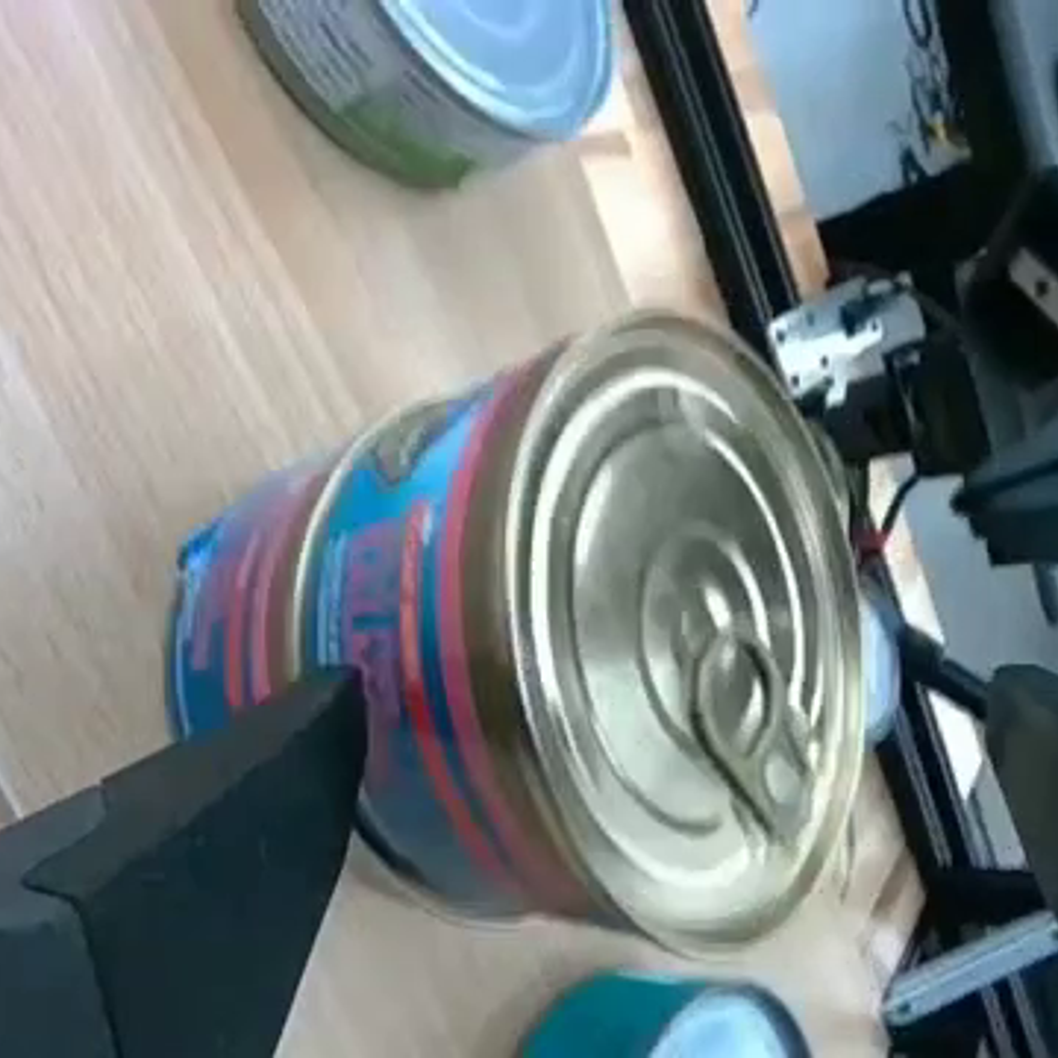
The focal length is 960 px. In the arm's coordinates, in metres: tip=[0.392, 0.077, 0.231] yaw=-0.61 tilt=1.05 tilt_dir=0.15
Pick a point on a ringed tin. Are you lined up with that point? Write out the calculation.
Ringed tin: pixel (559, 553)
Where the gripper would land, going straight down: (637, 707)
Error right in the image ≈ -0.014 m
Error up in the image ≈ 0.016 m
Image right, in the arm's axes = (cos(yaw), sin(yaw)) = (cos(-0.61), sin(-0.61)) = (0.820, -0.573)
Image up, in the arm's axes = (-sin(yaw), cos(yaw)) = (0.573, 0.820)
Move = error right · image right + error up · image up = -0.014 · (0.820, -0.573) + 0.016 · (0.573, 0.820) = (-0.002, 0.021) m
New position = tip + move = (0.392, 0.077) + (-0.002, 0.021) = (0.390, 0.098) m
Distance to move = √((-0.002)² + 0.021²) = 0.021 m
Lined up (within 0.02 m)? 0.021 ≥ 0.02, so no
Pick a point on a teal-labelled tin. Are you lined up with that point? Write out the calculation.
Teal-labelled tin: pixel (630, 1015)
Where the gripper would land, going straight down: (637, 707)
Error right in the image ≈ 0.080 m
Error up in the image ≈ -0.052 m
Image right, in the arm's axes = (cos(yaw), sin(yaw)) = (cos(-0.61), sin(-0.61)) = (0.820, -0.573)
Image up, in the arm's axes = (-sin(yaw), cos(yaw)) = (0.573, 0.820)
Move = error right · image right + error up · image up = 0.080 · (0.820, -0.573) + (-0.052) · (0.573, 0.820) = (0.036, -0.088) m
New position = tip + move = (0.392, 0.077) + (0.036, -0.088) = (0.428, -0.011) m
Distance to move = √(0.036² + (-0.088)²) = 0.095 m
Lined up (within 0.02 m)? 0.095 ≥ 0.02, so no
